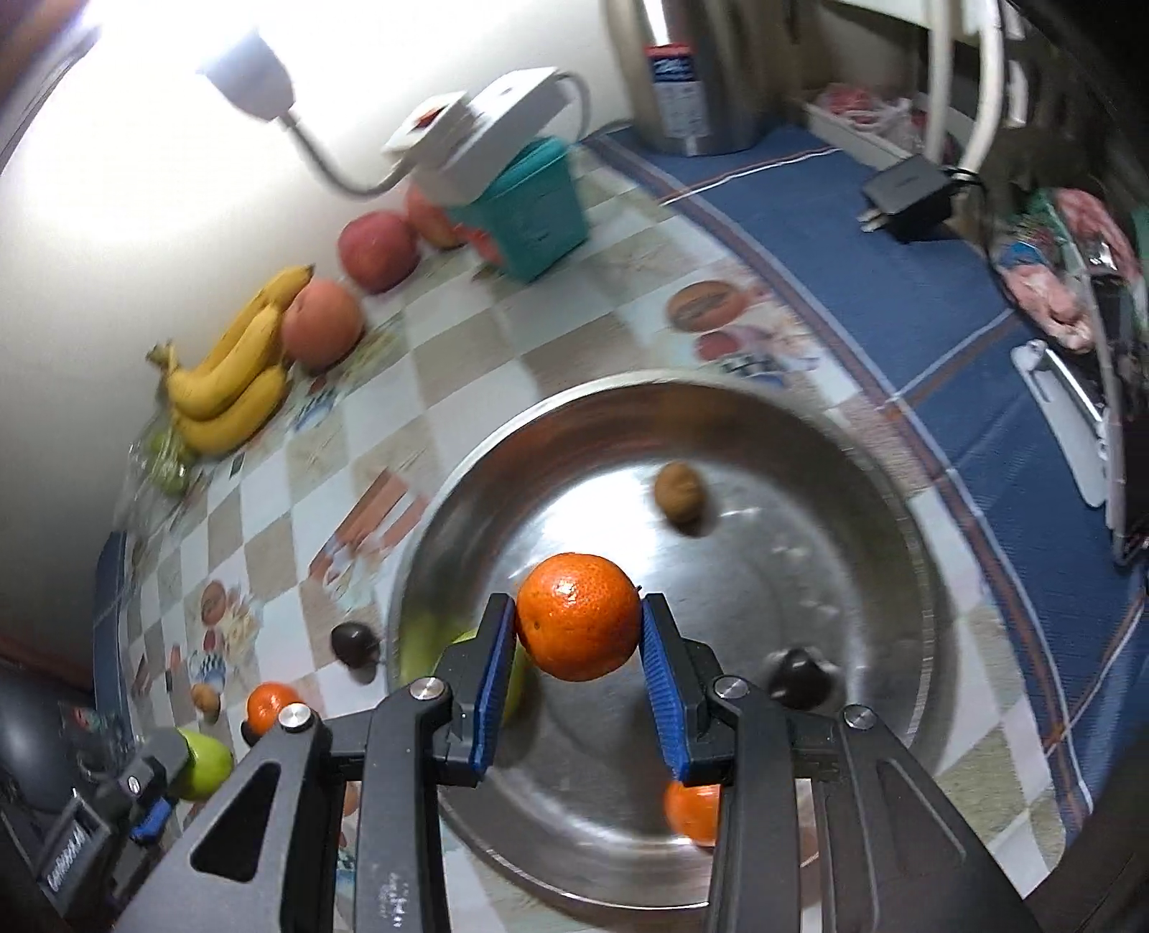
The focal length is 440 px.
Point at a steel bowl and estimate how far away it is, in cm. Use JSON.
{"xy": [848, 459], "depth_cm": 15.1}
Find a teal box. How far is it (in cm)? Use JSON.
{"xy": [531, 209], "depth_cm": 23.2}
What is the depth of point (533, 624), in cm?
11.0
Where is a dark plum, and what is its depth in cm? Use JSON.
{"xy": [798, 675], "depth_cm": 13.8}
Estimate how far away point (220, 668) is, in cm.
25.2
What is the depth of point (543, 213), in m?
0.239
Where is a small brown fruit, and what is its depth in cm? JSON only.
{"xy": [679, 492], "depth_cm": 17.6}
